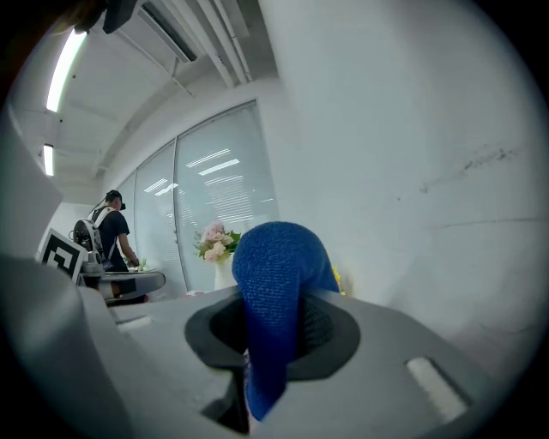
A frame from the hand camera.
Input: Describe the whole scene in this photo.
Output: A wide fisheye view shows a gripper holding a piece of blue fabric in a bright room with white walls. Pink and white flowers stand behind the fabric, and a person in dark clothing is off to the left near large glass panels. Pipes and bright strip lights run along the ceiling.
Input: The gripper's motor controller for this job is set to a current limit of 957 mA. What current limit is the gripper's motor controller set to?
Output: The current limit is set to 957 mA.
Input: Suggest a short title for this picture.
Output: Blue fabric in a gripper
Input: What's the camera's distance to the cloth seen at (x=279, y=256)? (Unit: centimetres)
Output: 8 centimeters.
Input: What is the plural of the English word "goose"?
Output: The plural of "goose" is "geese".
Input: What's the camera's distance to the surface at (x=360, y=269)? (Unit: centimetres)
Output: 28 centimeters.
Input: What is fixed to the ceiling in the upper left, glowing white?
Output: Long strip lights
